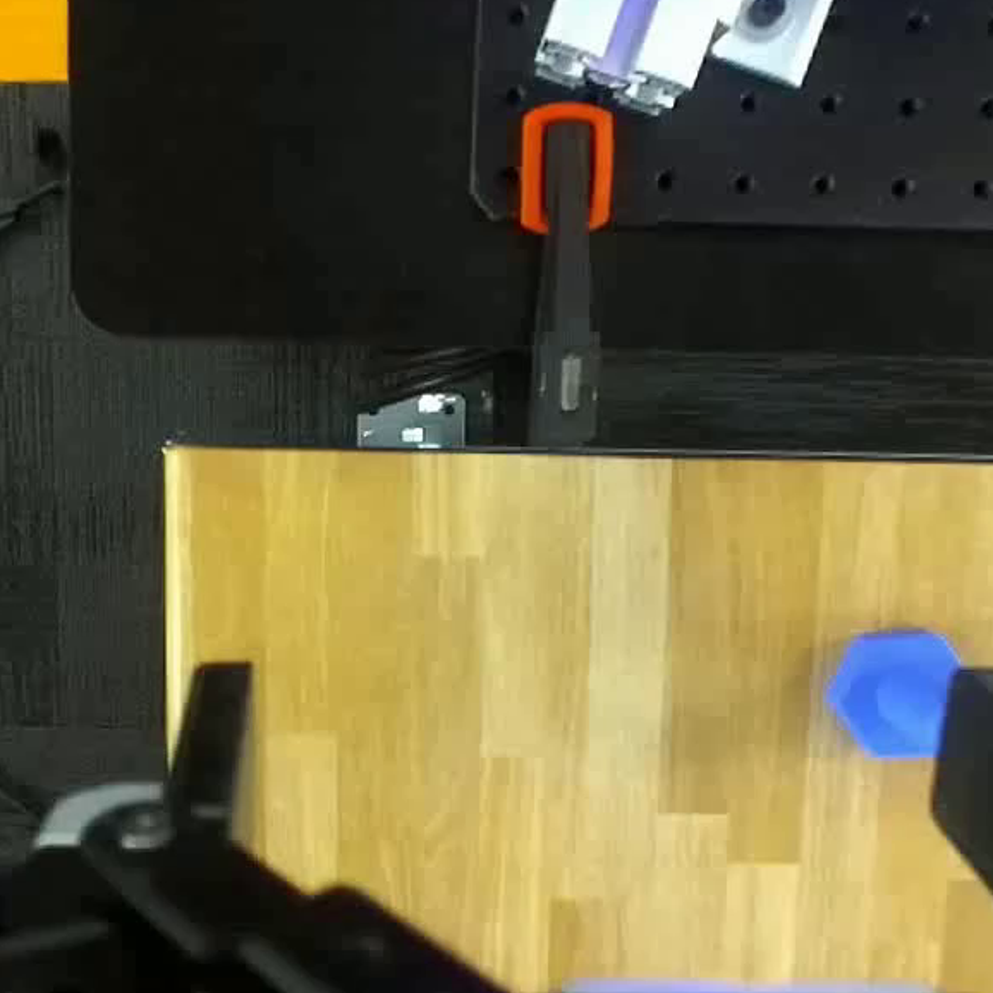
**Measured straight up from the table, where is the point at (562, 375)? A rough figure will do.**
5 cm

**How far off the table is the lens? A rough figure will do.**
46 cm

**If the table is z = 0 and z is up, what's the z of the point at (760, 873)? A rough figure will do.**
0 cm

